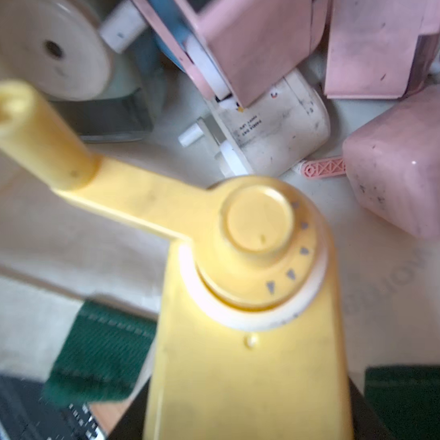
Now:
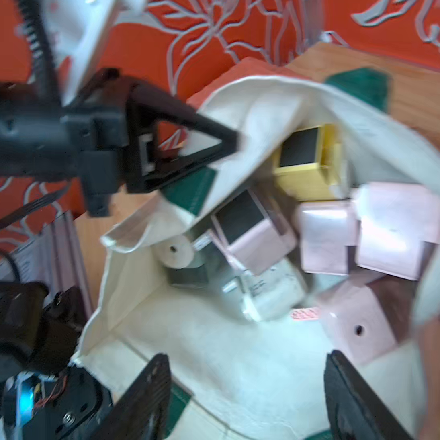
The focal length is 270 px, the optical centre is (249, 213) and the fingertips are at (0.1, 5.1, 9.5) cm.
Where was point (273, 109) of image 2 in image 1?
out of view
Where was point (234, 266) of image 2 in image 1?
[201, 88]
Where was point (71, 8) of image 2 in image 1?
out of view
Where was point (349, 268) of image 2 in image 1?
[411, 83]
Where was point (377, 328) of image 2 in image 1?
out of view
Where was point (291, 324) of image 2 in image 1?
[304, 184]
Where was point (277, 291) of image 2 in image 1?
[283, 135]
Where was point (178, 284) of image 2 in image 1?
[92, 136]
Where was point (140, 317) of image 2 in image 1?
[16, 209]
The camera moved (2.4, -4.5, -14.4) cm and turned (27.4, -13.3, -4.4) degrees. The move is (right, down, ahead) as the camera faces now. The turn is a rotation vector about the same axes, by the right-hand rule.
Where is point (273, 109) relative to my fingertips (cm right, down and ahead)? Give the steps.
Match in image 1: out of view, so can't triangulate
Depth ≈ 21.7 cm
Right of the camera ≈ 2.0 cm
Down from the camera ≈ -7.8 cm
Offset = (right, down, depth) − fingertips = (2.0, -7.8, 21.7) − (0.1, 5.1, 9.5) = (1.9, -12.9, 12.2) cm
Between the fingers? no
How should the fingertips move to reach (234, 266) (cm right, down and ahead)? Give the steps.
Match in image 1: (201, 88)
Lens distortion: small, but non-square pixels can throw off triangulation
Depth ≈ 28.3 cm
Right of the camera ≈ -1.6 cm
Down from the camera ≈ 5.2 cm
Offset = (right, down, depth) − fingertips = (-1.6, 5.2, 28.3) − (0.1, 5.1, 9.5) = (-1.7, 0.1, 18.8) cm
Between the fingers? no
